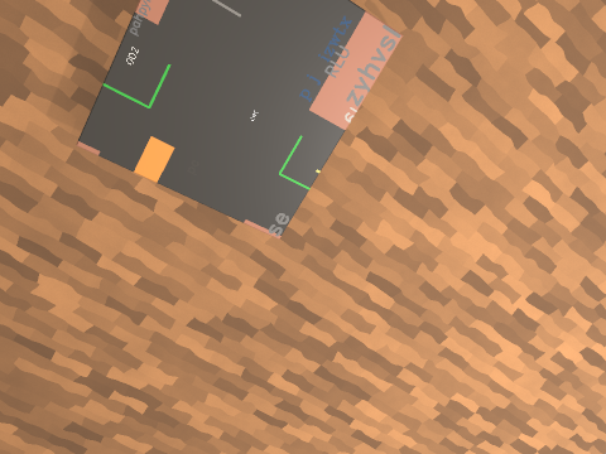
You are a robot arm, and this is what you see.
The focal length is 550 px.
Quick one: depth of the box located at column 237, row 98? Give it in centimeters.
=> around 34.5 cm
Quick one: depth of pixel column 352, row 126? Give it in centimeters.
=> around 39.1 cm
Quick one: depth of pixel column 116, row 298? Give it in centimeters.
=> around 42.8 cm
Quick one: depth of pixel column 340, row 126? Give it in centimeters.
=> around 36.0 cm
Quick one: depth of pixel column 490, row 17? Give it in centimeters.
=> around 36.9 cm
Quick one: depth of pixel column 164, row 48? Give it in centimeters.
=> around 32.8 cm
